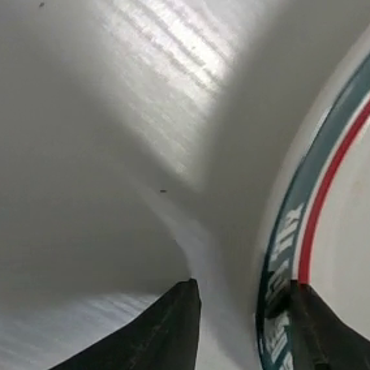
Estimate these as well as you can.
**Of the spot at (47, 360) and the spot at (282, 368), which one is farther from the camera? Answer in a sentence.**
Measured from the camera, the farther of the spot at (282, 368) and the spot at (47, 360) is the spot at (282, 368).

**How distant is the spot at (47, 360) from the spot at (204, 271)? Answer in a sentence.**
The segment joining the spot at (204, 271) and the spot at (47, 360) has a length of 4.9 cm.

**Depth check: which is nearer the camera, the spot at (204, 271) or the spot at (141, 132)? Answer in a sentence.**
For the spot at (204, 271) versus the spot at (141, 132), closer to the camera is the spot at (141, 132).

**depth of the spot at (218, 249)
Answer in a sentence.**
The camera's distance to the spot at (218, 249) comes out to 14.6 cm.

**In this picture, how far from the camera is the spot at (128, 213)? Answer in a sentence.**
The z-distance from the camera to the spot at (128, 213) is 13.3 cm.

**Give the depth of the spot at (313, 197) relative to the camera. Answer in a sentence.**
The spot at (313, 197) sits 14.0 cm from the camera.

